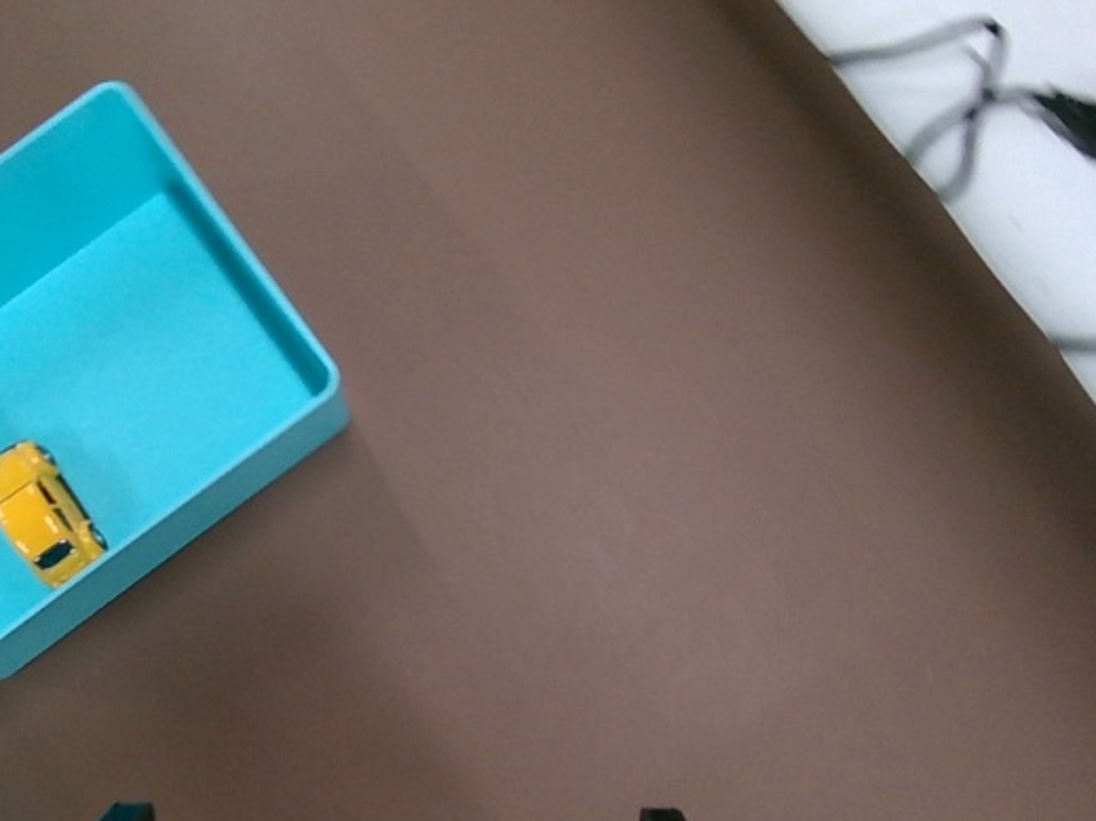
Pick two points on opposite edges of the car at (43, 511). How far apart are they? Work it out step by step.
Actual size ~ 5.0 cm
Edges: (5, 536), (73, 493)
Size in the image = sqrt((73 - 5)**2 + (536 - 493)**2) = 80 px
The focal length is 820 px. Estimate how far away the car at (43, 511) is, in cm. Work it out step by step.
Distance from the camera = focal length * actual size / size in the image = 820 * 5.0 / 80 = 51.2 cm
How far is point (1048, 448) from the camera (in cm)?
52.9
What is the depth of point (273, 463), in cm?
51.1
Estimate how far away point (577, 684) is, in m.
0.53
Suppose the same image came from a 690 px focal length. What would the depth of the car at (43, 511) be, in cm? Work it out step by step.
Distance from the camera = focal length * actual size / size in the image = 690 * 5.0 / 80 = 43.1 cm
